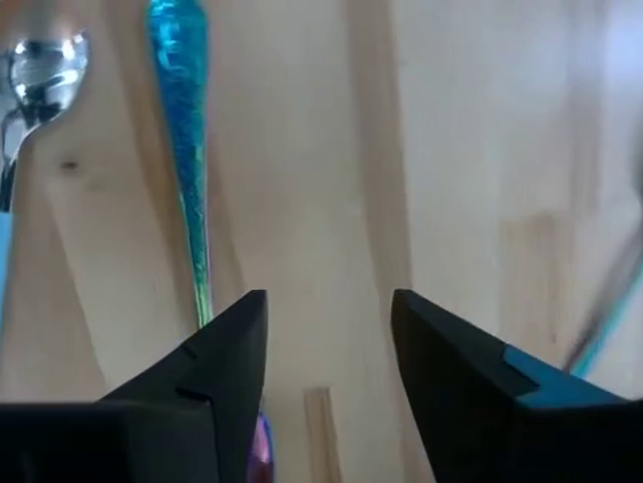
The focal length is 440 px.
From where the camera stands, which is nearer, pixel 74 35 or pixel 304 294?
pixel 74 35

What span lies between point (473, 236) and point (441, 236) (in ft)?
0.054

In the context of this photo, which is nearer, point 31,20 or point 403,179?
point 31,20

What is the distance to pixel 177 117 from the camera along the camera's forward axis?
14.6 cm

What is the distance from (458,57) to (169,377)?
16.5 centimetres

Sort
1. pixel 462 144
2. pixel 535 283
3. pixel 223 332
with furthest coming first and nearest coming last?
pixel 535 283, pixel 462 144, pixel 223 332

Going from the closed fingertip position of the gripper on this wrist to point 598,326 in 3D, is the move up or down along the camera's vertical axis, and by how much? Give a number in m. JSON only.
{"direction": "down", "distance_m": 0.027}

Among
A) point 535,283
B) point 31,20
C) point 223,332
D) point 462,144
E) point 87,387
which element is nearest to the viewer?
point 223,332

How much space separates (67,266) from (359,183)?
112mm

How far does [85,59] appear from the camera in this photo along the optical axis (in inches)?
5.28

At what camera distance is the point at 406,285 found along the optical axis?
7.62 inches

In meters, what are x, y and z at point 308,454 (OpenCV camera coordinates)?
(-0.006, 0.098, 0.201)

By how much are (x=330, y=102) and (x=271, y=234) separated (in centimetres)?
5.4

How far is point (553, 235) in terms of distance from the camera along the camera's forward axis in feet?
0.696

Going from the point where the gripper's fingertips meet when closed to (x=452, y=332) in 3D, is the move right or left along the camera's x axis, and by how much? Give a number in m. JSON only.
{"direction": "right", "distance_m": 0.019}

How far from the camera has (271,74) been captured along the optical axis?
0.154 metres

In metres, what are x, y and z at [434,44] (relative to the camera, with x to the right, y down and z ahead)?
(0.044, -0.076, 0.171)

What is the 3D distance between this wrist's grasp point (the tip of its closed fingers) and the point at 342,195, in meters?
0.074

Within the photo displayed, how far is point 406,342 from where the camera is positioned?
0.100 m

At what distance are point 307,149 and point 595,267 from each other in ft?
0.536

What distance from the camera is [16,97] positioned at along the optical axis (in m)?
0.128

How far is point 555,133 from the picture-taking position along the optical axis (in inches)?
7.79

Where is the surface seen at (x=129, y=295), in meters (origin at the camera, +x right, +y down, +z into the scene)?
(-0.071, 0.020, 0.158)

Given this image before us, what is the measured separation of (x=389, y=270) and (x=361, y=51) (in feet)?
0.290

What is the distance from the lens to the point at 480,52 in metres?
0.177

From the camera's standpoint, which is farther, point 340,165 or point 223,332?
point 340,165

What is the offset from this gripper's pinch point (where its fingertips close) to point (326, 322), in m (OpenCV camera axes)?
(-0.003, 0.016, 0.076)
